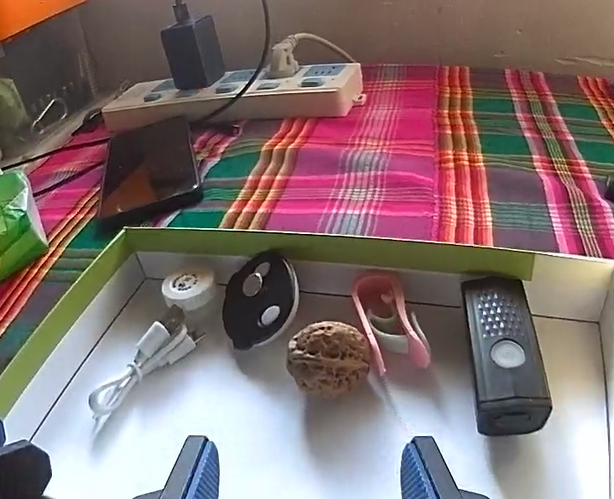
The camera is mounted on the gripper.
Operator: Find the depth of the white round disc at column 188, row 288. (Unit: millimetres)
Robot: 238 millimetres
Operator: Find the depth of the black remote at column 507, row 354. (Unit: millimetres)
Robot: 174 millimetres
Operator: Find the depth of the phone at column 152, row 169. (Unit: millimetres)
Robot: 377 millimetres
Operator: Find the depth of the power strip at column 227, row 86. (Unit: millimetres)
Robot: 456 millimetres
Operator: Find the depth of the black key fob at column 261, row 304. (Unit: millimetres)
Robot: 224 millimetres
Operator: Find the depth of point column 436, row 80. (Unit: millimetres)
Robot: 471 millimetres
